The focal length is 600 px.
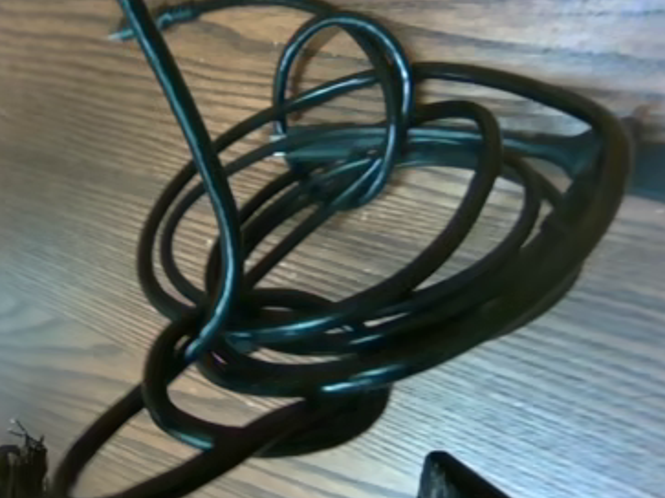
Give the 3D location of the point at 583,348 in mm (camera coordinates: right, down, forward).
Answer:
(74, 30, 191)

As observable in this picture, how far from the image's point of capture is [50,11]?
0.266 m

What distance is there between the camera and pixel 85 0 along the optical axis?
25.4 centimetres

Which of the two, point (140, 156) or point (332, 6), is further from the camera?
point (140, 156)

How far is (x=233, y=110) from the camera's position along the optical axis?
9.08 inches

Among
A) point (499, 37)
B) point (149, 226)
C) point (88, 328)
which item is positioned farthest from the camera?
point (88, 328)

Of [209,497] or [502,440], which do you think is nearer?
[502,440]

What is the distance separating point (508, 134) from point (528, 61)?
0.82 inches

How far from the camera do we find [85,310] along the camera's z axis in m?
0.299

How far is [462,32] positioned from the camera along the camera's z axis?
188mm

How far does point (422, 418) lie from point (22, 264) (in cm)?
23.6

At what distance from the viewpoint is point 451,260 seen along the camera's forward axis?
0.203 m

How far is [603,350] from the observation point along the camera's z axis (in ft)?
0.621

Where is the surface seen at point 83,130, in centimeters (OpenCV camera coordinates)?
(-12.0, -5.7, 27.2)

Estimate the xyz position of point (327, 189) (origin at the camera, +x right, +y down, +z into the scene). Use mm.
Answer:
(-3, -21, 211)

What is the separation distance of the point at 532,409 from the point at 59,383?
0.836ft

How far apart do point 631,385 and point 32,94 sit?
11.16 inches

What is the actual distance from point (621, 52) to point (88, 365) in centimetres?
27.4

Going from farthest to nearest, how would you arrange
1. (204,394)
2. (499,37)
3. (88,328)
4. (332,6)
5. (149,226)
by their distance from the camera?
(88,328) > (204,394) > (149,226) > (332,6) > (499,37)

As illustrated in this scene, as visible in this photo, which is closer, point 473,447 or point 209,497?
point 473,447

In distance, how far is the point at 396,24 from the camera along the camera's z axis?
0.643 ft

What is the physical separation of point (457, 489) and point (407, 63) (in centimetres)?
14.2

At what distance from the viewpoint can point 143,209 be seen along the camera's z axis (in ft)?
0.867
